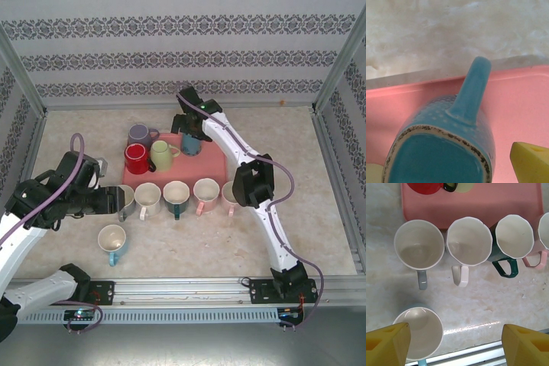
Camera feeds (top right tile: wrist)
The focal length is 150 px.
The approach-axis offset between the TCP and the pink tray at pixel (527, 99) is 7.0 cm.
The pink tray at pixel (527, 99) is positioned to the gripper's right.
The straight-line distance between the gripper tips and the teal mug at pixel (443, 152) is 2.5 cm.
